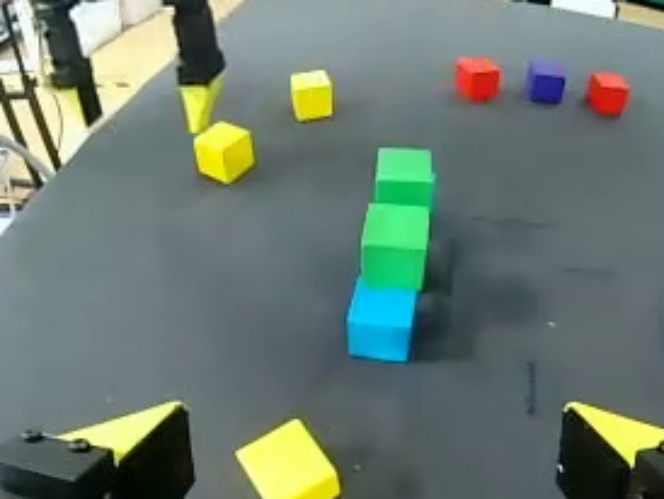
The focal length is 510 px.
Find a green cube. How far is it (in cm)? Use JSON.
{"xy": [396, 231], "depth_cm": 23.8}
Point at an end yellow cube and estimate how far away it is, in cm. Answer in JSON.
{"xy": [311, 85], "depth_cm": 40.7}
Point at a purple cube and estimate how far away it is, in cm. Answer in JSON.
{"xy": [548, 81], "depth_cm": 44.3}
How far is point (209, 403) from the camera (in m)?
0.231
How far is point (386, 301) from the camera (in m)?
0.244
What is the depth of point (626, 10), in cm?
316.8
